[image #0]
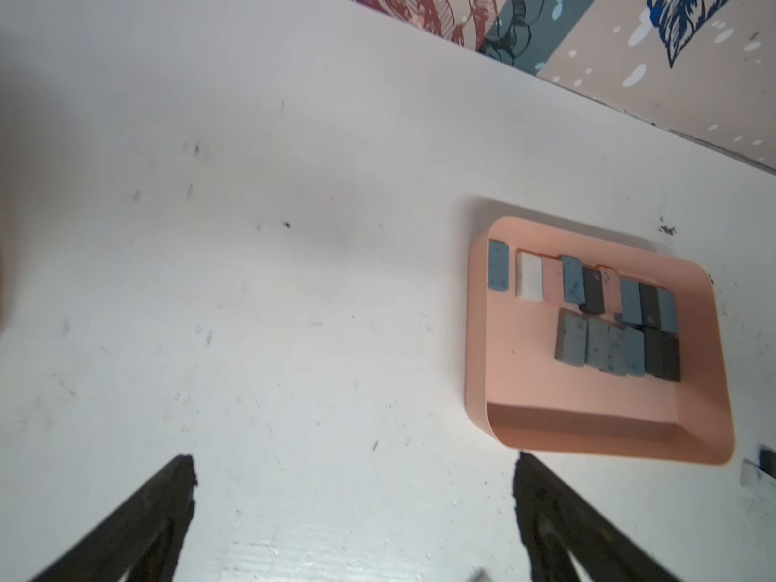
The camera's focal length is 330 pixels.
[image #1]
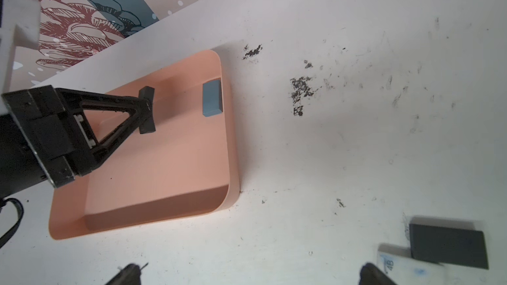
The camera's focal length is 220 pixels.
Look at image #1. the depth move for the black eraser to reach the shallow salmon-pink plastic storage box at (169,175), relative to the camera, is farther
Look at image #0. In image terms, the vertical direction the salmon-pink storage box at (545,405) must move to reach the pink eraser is up.
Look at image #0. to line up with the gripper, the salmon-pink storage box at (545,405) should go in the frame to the left.
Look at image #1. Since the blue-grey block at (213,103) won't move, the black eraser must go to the left in the image to meet it.
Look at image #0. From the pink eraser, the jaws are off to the left as seen in the photo.
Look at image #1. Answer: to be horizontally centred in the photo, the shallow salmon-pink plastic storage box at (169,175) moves right.
